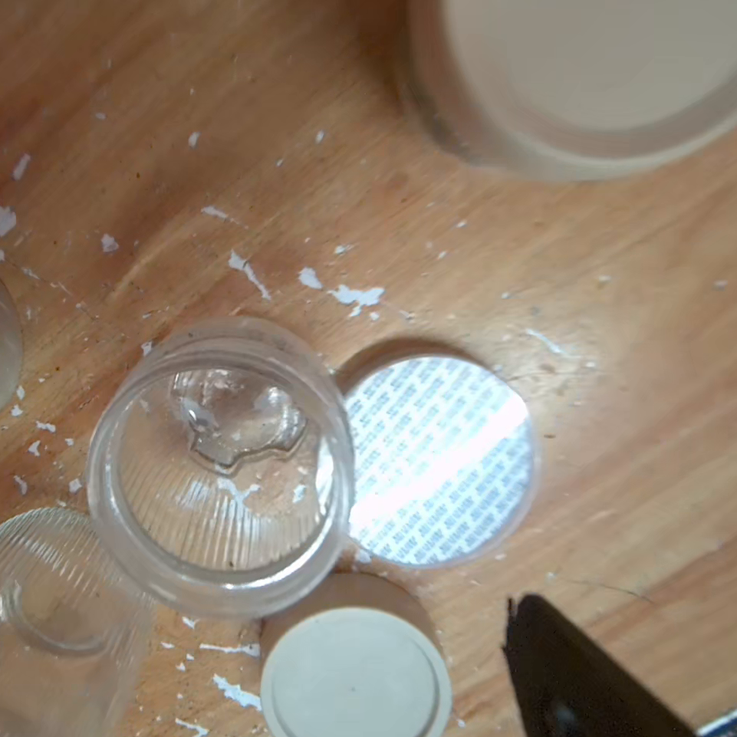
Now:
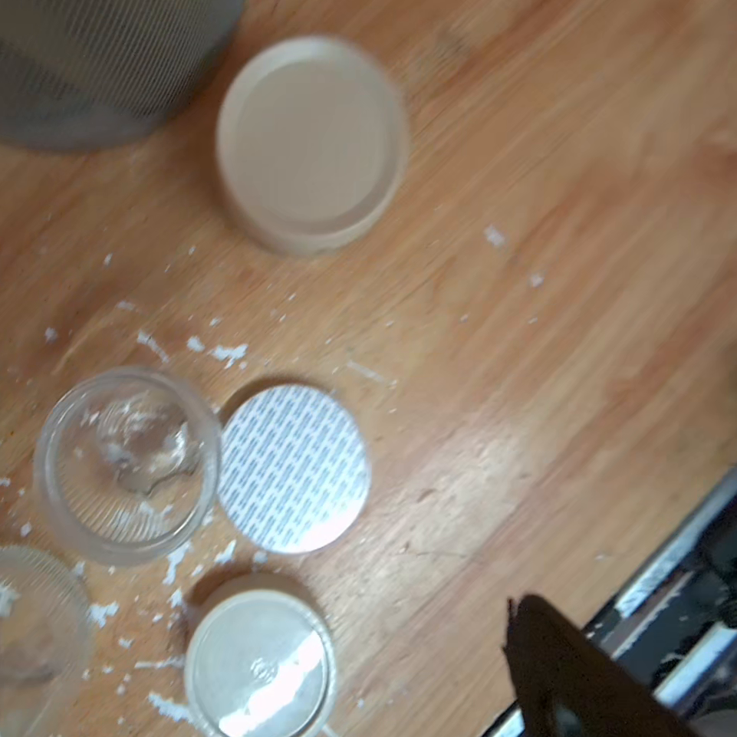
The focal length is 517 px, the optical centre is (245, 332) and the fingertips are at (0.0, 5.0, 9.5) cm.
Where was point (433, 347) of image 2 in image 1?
[663, 320]
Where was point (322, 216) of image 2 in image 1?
[609, 125]
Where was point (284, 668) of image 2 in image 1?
[383, 687]
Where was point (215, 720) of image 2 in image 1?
[293, 726]
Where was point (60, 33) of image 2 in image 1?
out of view
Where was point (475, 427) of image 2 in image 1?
[693, 438]
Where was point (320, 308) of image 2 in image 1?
[503, 246]
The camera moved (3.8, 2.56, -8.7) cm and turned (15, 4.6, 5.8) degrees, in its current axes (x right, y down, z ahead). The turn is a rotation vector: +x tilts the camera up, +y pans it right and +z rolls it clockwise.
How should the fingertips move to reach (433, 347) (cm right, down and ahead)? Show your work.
In image 1: (663, 320)
Lens distortion: small
Without the rotation = (663, 320) rotated by (-15, -4.6, -5.8) degrees = (608, 415)
Parallax in x = 608 - 433 = 175 px
Pixels from centre = 608 - 245 = 363 px
Depth = (focal length * move right - pixels from centre * move ahead) / parallax = (517 * 3.8 - 363 * (-8.7)) / 175 = (1964.6 - (-3158.1)) / 175 = 5122.7 / 175 = 29.3 cm
Right of the camera = (x - centre x) * depth / focal length = (433 - 245) * 29.3 / 517 = 10.7 cm
Down from the camera = (y - centre y) * depth / focal length = (347 - 332) * 29.3 / 517 = 0.9 cm
From the fingertips = (right, down, depth) - fingertips = (10.7, 0.9, 29.3) - (0.0, 5.0, 9.5) = (10.7, -4.1, 19.8) cm
If I closed now, would that point be between the fingertips? no
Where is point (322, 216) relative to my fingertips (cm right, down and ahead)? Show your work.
In image 1: (609, 125)
Lens distortion: small
Without the rotation = (609, 125) rotated by (-15, -4.6, -5.8) degrees = (514, 247)
Parallax in x = 514 - 322 = 192 px
Pixels from centre = 514 - 245 = 269 px
Depth = (focal length * move right - pixels from centre * move ahead) / parallax = (517 * 3.8 - 269 * (-8.7)) / 192 = (1964.6 - (-2340.3)) / 192 = 4304.9 / 192 = 22.4 cm
Right of the camera: about 3.4 cm
Down from the camera: about -4.7 cm
From the fingertips = (right, down, depth) - fingertips = (3.4, -4.7, 22.4) - (0.0, 5.0, 9.5) = (3.4, -9.7, 12.9) cm
If I closed now, would that point be between the fingertips? no
